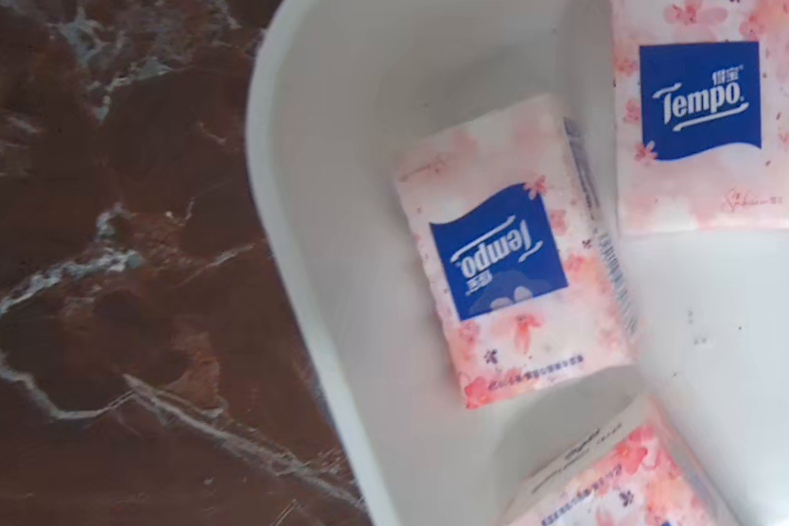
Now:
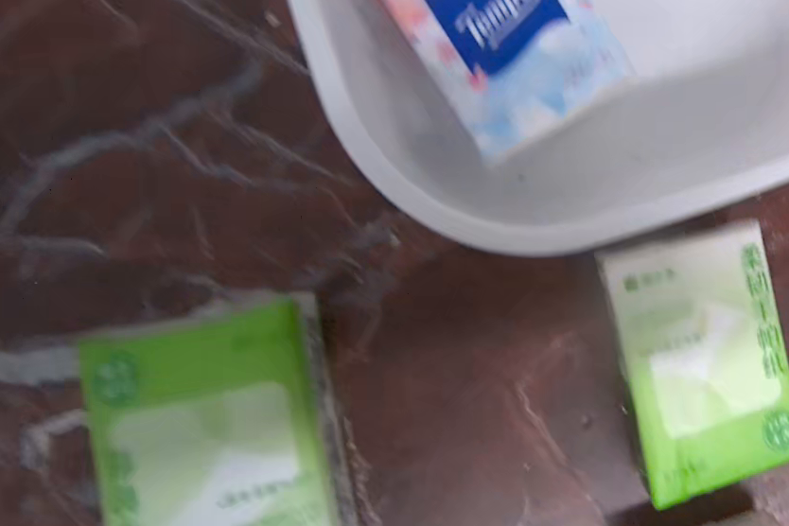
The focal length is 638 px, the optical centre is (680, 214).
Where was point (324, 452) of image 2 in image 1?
out of view
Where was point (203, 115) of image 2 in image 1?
out of view
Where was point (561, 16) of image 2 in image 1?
out of view
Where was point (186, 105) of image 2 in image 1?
out of view
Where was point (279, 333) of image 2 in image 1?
out of view
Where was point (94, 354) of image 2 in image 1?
out of view
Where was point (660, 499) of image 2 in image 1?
out of view
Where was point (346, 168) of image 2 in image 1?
out of view
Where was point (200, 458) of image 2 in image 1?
out of view
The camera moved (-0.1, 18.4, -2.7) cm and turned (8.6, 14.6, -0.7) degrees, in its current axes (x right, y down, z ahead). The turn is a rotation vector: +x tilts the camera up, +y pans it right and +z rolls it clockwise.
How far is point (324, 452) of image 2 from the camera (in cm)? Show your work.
Same point in image 1: out of view, so can't triangulate
Estimated depth ≈ 17.6 cm
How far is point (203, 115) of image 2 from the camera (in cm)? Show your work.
Same point in image 1: out of view, so can't triangulate
Estimated depth ≈ 19.3 cm
